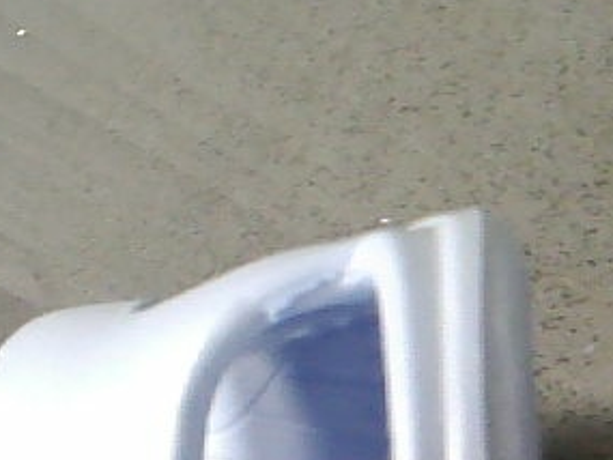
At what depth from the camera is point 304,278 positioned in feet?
0.40

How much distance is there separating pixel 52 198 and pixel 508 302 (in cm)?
68.3

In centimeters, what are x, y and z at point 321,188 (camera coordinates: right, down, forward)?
(0.7, -2.0, 51.2)

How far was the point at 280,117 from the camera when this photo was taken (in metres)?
0.57

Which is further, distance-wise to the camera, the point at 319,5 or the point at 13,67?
the point at 13,67

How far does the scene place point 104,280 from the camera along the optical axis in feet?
2.10

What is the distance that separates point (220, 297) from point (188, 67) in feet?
1.89

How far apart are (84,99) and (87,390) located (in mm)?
677

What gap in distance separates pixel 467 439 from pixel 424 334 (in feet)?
0.04

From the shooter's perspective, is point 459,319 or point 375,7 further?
point 375,7

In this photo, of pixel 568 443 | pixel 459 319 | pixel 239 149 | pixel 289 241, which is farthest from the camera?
pixel 239 149

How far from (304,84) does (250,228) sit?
0.281ft

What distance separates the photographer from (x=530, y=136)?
0.41m

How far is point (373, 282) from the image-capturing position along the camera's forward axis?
0.12 meters

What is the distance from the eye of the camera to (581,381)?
1.097 ft

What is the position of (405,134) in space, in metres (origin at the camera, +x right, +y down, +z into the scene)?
(0.045, -0.043, 0.479)

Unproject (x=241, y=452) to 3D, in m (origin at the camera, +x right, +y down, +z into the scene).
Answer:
(-0.011, 0.039, 0.185)

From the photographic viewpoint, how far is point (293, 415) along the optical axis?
184mm

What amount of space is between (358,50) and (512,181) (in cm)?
16.6

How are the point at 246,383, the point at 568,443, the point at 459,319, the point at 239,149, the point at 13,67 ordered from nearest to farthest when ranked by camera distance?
the point at 459,319
the point at 246,383
the point at 568,443
the point at 239,149
the point at 13,67

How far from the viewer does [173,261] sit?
0.59 m

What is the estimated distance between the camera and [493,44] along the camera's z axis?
18.10 inches
